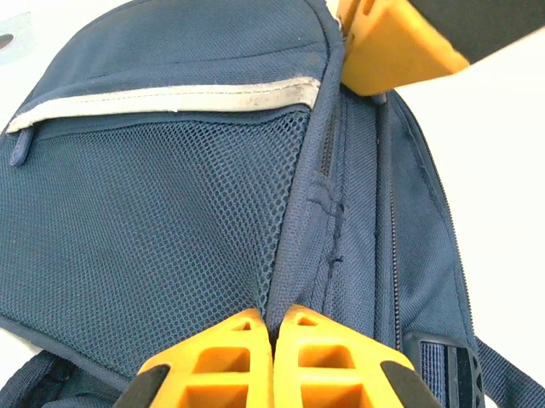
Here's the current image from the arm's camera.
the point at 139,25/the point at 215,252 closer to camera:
the point at 215,252
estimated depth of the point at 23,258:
161 mm
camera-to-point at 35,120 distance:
178 mm
